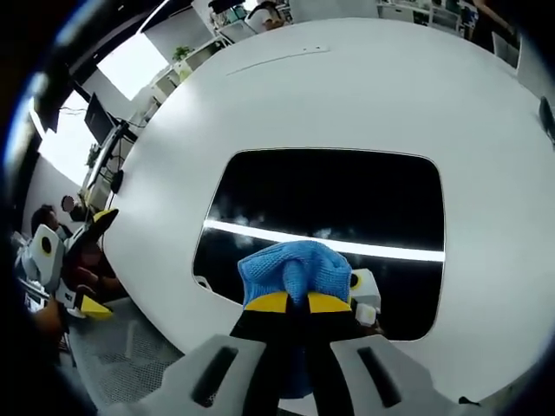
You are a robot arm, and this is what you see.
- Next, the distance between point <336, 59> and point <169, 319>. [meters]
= 0.507
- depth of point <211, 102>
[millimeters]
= 330
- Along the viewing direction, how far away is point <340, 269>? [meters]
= 0.105
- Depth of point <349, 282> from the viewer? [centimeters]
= 10.5
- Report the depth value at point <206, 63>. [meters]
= 0.641
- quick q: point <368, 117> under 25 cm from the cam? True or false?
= True
